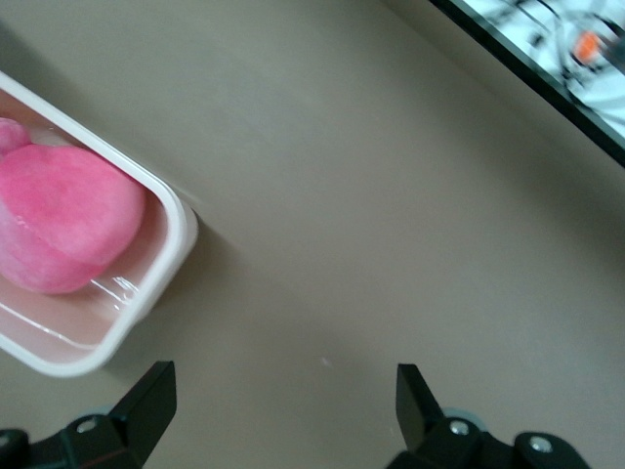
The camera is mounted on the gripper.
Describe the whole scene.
A soft pink object sits in a white-rimmed container at the left, on a mostly empty greyish surface. Black gripper parts show along the bottom edge. In the top right corner, a black edge borders a bright area with dark cable-like lines and something orange.

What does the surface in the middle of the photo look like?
A plain, smooth greyish-beige surface

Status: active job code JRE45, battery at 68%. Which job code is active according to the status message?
The active job code is JRE45.

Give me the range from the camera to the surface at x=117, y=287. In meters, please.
Approximately 0.518 metres

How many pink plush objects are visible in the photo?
There is one pink plush object.

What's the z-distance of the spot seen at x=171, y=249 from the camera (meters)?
Approximately 0.379 metres

